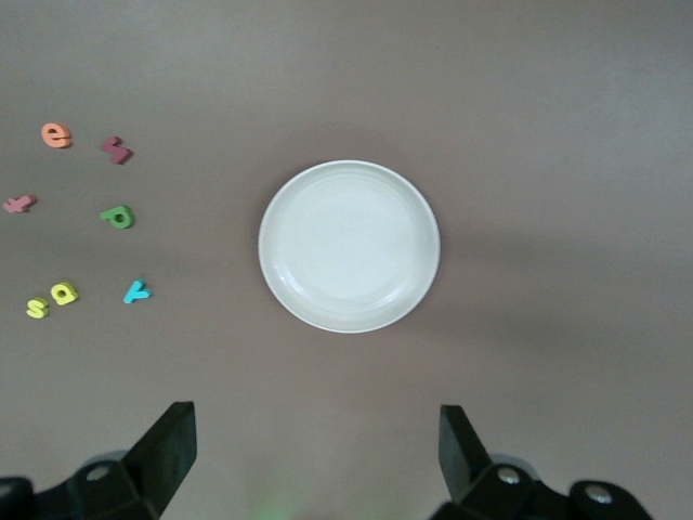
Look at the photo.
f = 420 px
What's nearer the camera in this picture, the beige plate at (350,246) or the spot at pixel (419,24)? spot at pixel (419,24)
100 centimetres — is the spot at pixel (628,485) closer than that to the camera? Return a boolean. true
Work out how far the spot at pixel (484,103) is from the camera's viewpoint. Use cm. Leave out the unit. 43
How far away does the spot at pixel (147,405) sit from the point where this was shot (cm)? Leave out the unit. 56
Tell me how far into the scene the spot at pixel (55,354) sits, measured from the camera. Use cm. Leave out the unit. 55
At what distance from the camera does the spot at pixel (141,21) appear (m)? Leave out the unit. 0.42
